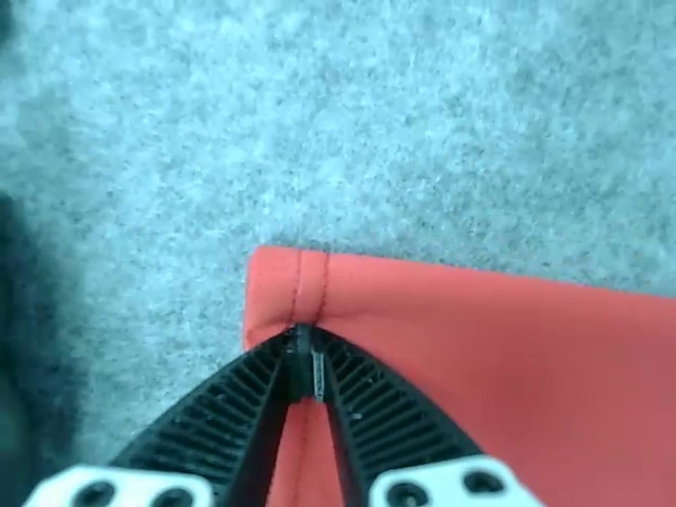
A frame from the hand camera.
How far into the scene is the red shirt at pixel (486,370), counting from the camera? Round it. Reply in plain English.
About 12 centimeters from the camera.
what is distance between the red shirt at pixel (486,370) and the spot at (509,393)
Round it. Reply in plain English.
Best guess: 1 centimeter.
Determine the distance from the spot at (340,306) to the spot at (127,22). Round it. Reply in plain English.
roughly 8 centimeters
